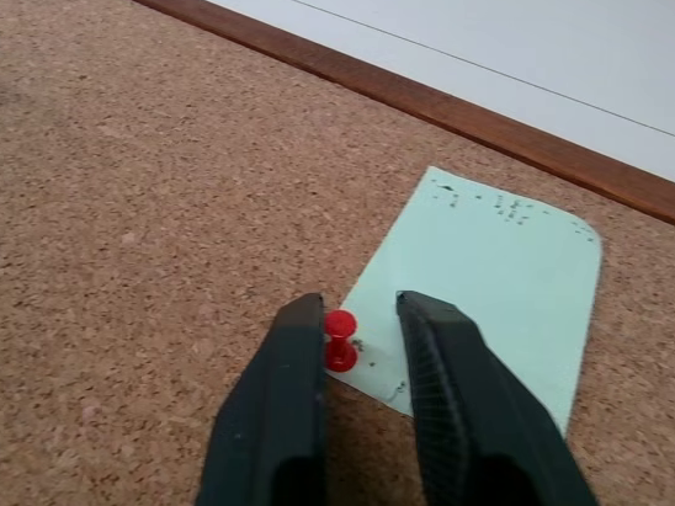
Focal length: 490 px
Work out how far the red pushpin seen at x=341, y=337 is from the camera's viewpoint. Give it in centimeters. Digits only.
Answer:
9.1
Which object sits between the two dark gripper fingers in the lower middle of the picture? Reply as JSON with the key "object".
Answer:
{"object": "pushpin"}
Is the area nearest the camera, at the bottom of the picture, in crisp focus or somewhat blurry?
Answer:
Somewhat blurry
Length of the straight line joining the surface at x=606, y=139 and the red pushpin seen at x=341, y=337 (centimeters)? Digits only.
Answer:
15.6
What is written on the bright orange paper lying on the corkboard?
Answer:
The paper on the corkboard isn't bright orange; it is a pale mint green, with only small dark marks near its edges.
which is nearer, the surface at x=391, y=477 or the surface at x=306, y=267
Answer:
surface at x=391, y=477
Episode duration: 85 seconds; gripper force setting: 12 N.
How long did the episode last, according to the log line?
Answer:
The episode lasted 85 seconds.
